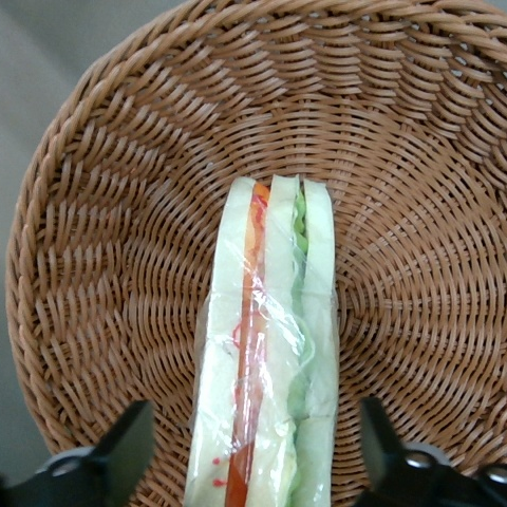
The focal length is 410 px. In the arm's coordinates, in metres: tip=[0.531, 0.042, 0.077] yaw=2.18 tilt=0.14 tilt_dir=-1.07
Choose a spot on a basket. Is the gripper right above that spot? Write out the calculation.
Basket: at (450, 210)
Spot straight below the gripper: (252, 390)
Gap right in the picture ≈ 0.090 m
Gap up in the picture ≈ 0.069 m
Picture right, in the arm's axes = (cos(yaw), sin(yaw)) = (cos(2.18), sin(2.18)) = (-0.572, 0.820)
Picture up, in the arm's axes = (-sin(yaw), cos(yaw)) = (-0.820, -0.572)
Move = gap right * picture right + gap up * picture up = 0.090 * (-0.572, 0.820) + 0.069 * (-0.820, -0.572) = (-0.108, 0.034) m
Goal = tip + move = (0.531, 0.042) + (-0.108, 0.034) = (0.423, 0.076) m
Length of the move = sqrt((-0.108)^2 + 0.034^2) = 0.113 m
Lined up (within 0.02 m)? 0.113 >= 0.02, so no
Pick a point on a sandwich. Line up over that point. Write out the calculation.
Sandwich: at (269, 358)
Spot straight below the gripper: (252, 390)
Gap right in the picture ≈ 0.009 m
Gap up in the picture ≈ 0.020 m
Picture right, in the arm's axes = (cos(yaw), sin(yaw)) = (cos(2.18), sin(2.18)) = (-0.572, 0.820)
Picture up, in the arm's axes = (-sin(yaw), cos(yaw)) = (-0.820, -0.572)
Move = gap right * picture right + gap up * picture up = 0.009 * (-0.572, 0.820) + 0.020 * (-0.820, -0.572) = (-0.022, -0.004) m
Goal = tip + move = (0.531, 0.042) + (-0.022, -0.004) = (0.509, 0.038) m
Length of the move = sqrt((-0.022)^2 + (-0.004)^2) = 0.022 m
Lined up before moving (within 0.02 m)? 0.022 >= 0.02, so no
